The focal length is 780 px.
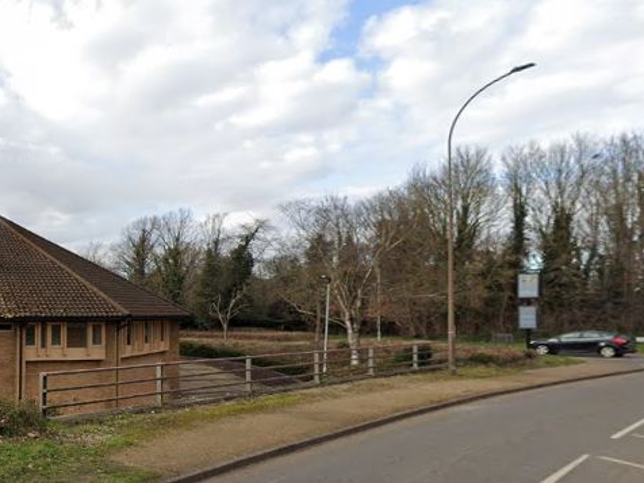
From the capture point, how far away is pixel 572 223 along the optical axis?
61.9m

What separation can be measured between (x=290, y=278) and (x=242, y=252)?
2127 centimetres

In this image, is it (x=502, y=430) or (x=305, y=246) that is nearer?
(x=502, y=430)

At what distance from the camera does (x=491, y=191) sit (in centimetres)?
6089

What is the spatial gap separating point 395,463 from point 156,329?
2317 centimetres

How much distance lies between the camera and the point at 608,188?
60.1m

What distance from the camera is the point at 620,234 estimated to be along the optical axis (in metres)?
59.2

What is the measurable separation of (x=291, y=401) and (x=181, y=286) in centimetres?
6436

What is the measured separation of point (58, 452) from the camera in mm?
9520

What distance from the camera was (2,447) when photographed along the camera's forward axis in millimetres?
9380

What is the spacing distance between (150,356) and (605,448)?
885 inches

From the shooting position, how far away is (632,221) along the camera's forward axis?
5869cm

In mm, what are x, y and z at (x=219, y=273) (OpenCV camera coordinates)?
(-9633, 3063, 73106)

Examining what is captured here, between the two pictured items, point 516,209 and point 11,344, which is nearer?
point 11,344

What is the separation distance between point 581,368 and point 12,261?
2147 centimetres

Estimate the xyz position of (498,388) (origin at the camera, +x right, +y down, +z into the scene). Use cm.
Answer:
(445, 372, 1970)

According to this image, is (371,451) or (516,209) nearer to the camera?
(371,451)

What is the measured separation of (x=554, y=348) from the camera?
41142 mm

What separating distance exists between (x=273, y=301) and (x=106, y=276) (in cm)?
3651

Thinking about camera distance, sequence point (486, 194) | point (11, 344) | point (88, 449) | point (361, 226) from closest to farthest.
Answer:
point (88, 449) < point (11, 344) < point (361, 226) < point (486, 194)

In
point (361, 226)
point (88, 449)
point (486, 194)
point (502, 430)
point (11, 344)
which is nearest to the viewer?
point (88, 449)

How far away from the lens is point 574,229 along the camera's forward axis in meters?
61.9

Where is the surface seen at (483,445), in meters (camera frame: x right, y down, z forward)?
(2.36, 2.98, 11.39)
